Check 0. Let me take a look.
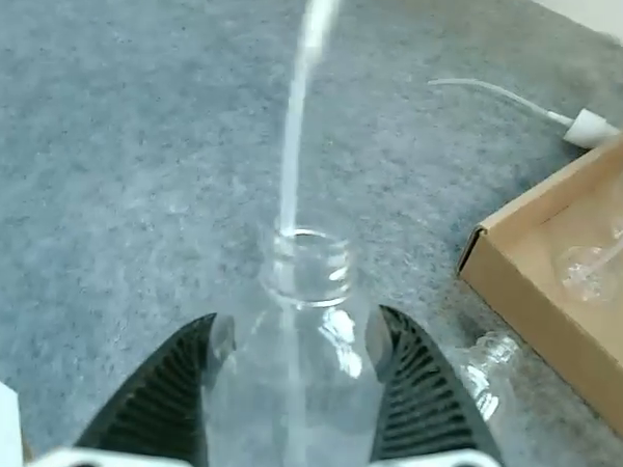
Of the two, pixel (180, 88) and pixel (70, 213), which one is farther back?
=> Pixel (180, 88)
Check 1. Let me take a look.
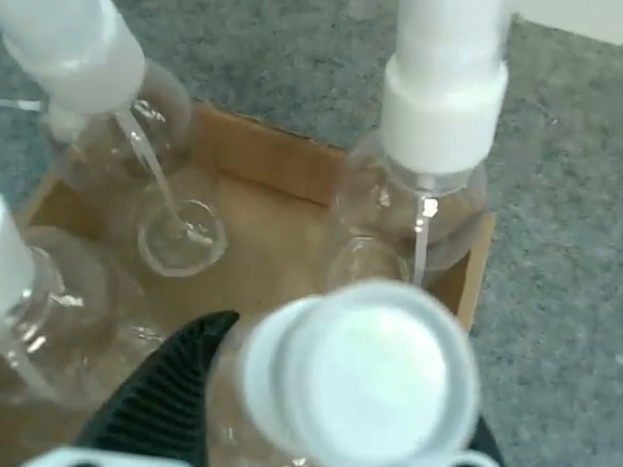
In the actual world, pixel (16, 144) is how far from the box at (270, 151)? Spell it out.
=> Five inches
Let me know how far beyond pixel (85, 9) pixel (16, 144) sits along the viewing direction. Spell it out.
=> Five inches
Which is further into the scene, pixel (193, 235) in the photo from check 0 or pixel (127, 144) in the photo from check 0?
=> Pixel (127, 144) in the photo from check 0
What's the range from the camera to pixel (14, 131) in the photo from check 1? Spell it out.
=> Nine inches
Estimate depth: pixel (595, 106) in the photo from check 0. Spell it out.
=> Fourteen inches
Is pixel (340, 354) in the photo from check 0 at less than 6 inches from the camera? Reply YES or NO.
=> YES
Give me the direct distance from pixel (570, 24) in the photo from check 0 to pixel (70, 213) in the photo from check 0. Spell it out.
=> Seventeen inches
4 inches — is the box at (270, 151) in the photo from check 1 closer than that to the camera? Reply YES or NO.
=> NO
